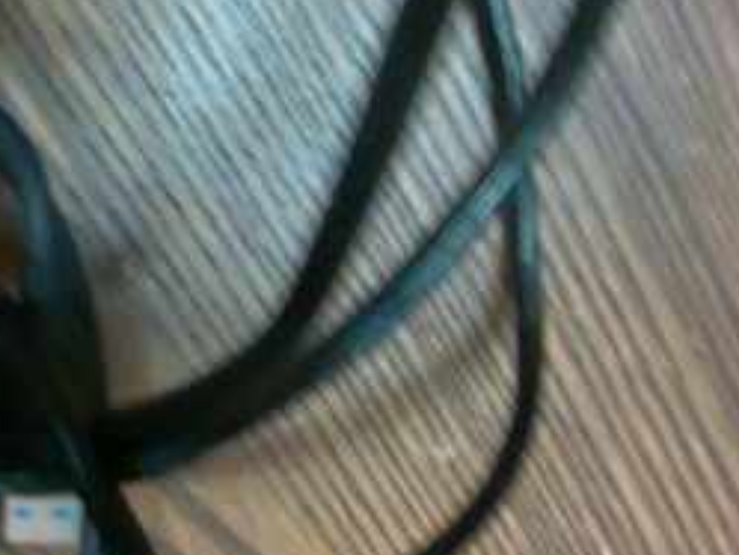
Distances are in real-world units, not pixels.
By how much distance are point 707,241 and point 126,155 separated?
109mm

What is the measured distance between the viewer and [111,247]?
0.16 m

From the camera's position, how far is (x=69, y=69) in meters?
0.15

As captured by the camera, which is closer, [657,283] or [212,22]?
[212,22]

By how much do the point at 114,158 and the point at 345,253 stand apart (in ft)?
0.14

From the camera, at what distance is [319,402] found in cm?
17.8

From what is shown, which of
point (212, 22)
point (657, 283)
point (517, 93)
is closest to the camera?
point (212, 22)

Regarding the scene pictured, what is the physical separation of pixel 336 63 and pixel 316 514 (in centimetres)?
8.3

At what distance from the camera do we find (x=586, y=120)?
182 millimetres

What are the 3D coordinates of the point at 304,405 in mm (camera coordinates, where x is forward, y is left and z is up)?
(177, 12, -23)

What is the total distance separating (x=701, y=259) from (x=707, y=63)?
1.41 inches

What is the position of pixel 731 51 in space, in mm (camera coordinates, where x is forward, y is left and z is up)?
(188, -61, 40)

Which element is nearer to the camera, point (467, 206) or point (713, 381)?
point (467, 206)

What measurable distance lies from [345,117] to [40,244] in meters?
0.06

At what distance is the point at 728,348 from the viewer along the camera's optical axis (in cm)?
20.4

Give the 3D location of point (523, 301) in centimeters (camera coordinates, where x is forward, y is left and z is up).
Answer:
(18.4, -2.6, -0.4)

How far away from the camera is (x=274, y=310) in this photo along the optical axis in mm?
170

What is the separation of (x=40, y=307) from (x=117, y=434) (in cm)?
3.0

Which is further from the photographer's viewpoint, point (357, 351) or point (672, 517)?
point (672, 517)

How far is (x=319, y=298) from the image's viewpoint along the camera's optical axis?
172mm

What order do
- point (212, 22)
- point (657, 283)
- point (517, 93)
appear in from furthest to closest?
point (657, 283)
point (517, 93)
point (212, 22)

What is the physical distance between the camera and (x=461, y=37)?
0.17 meters

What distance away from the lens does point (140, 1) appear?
0.15 metres
